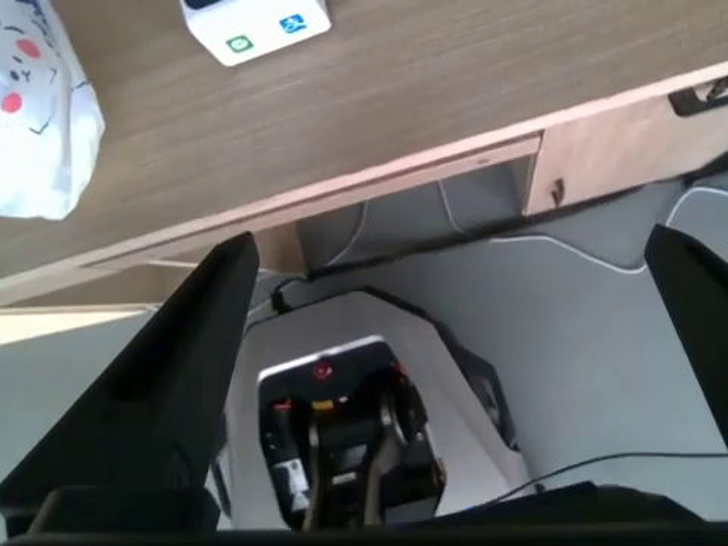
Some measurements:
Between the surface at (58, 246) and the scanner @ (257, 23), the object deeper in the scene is the surface at (58, 246).
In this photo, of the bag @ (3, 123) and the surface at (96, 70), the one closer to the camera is the bag @ (3, 123).
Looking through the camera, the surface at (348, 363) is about 992 mm away.
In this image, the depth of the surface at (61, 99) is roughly 388 mm.
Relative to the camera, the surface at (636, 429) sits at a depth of 934 mm.
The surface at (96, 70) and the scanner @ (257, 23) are 177 mm apart.
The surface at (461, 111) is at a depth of 358 mm.
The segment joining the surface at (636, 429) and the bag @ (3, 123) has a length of 1053 mm.
